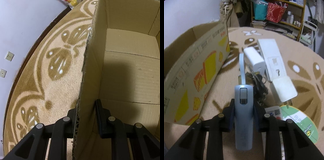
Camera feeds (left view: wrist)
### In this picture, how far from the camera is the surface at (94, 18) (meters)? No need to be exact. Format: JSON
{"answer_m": 0.07}

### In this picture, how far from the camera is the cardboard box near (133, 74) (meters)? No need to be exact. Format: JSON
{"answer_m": 0.15}

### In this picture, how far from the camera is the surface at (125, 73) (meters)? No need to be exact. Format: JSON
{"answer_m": 0.15}

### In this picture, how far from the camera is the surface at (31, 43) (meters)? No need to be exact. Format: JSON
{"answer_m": 0.85}

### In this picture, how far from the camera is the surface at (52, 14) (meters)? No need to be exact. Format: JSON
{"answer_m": 0.83}

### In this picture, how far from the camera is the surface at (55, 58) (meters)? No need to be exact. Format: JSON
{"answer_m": 0.24}

